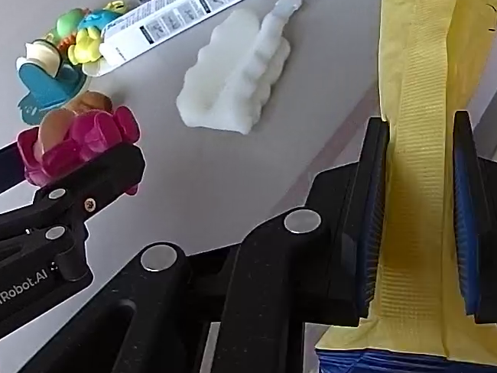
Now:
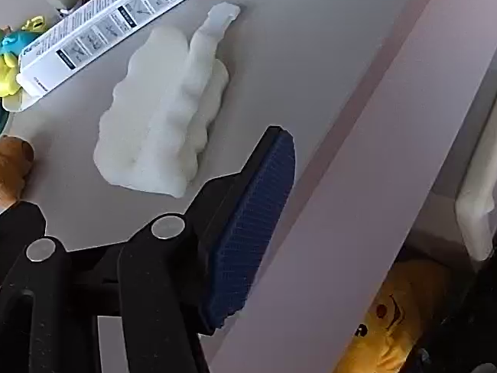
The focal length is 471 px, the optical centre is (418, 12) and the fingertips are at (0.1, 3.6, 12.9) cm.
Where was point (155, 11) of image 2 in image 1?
[228, 2]
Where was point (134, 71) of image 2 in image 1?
[216, 39]
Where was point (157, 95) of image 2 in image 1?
[233, 58]
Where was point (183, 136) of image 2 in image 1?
[254, 88]
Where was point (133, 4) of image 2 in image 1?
out of view
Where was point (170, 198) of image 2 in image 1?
[241, 135]
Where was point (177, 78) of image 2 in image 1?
[251, 46]
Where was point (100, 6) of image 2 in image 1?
out of view
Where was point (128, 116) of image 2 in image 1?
[208, 72]
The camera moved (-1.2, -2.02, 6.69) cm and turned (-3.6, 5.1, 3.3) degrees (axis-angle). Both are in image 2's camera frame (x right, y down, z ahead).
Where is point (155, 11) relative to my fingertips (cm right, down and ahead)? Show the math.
Match in image 1: (228, 2)
Lens distortion: large, but it mostly cancels out here
With the camera's turn undone = (228, 2) rotated by (3.6, -5.1, -3.3) degrees = (176, -16)
Disparity in y = -16 - 11 = -27 px
Pixels from centre = -16 - 12 = -28 px
Depth = (focal length · move down - pixels from centre · move ahead) / disparity = (471 · (-2.02) - (-28) · 6.69) / (-27) = (-951.42 - (-187.32)) / (-27) = -764.1 / (-27) = 28.3 cm
Right of the camera ≈ -17.8 cm
Down from the camera ≈ -0.1 cm
Offset = (right, down, depth) - fingertips = (-17.8, -0.1, 28.3) - (0.1, 3.6, 12.9) = (-17.9, -3.7, 15.4) cm
Between the fingers? no
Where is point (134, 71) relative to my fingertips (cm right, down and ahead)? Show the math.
Match in image 1: (216, 39)
Lens distortion: too large to triangulate
Estimated depth ≈ 19.7 cm
Right of the camera ≈ -13.7 cm
Down from the camera ≈ 2.8 cm
Offset = (right, down, depth) - fingertips = (-13.7, 2.8, 19.7) - (0.1, 3.6, 12.9) = (-13.8, -0.8, 6.8) cm
Between the fingers? no
